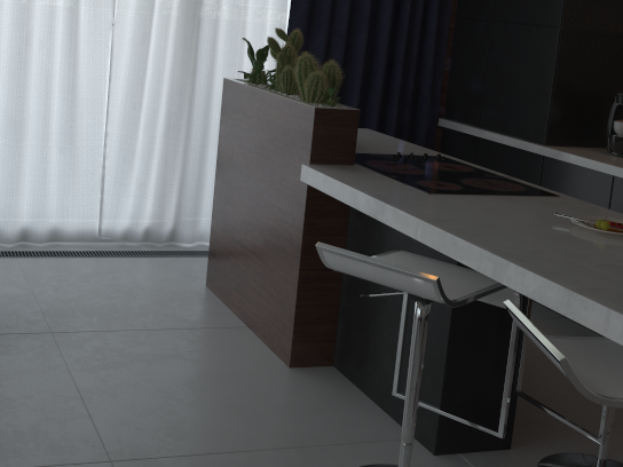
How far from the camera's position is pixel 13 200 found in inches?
194

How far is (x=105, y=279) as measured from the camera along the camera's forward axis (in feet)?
15.1

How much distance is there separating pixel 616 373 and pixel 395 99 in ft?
11.7

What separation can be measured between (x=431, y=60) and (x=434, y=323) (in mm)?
2740

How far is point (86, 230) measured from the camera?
514 centimetres

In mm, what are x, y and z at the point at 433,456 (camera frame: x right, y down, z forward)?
(367, 672, 3179)

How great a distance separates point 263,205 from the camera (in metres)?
4.01

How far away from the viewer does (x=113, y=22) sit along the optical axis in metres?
4.92

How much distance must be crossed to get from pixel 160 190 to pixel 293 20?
3.72ft

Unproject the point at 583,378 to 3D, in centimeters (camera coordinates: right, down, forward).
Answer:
(54, 28, 208)

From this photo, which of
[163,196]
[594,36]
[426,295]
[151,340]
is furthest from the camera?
[163,196]

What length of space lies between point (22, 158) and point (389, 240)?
2279 mm

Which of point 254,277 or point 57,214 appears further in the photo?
point 57,214

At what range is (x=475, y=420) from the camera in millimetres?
3211

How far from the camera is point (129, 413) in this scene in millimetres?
3219

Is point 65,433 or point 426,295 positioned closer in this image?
point 426,295

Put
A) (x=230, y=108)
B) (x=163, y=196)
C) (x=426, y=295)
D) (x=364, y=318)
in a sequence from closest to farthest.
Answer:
(x=426, y=295) < (x=364, y=318) < (x=230, y=108) < (x=163, y=196)

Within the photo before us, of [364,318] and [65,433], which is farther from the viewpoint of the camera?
[364,318]

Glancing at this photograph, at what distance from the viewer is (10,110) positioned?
484 centimetres

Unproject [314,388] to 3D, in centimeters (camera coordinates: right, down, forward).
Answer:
(1, 54, 360)

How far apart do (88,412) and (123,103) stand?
226 centimetres

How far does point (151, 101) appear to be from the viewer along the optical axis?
511 cm

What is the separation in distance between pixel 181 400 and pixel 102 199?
6.59 feet
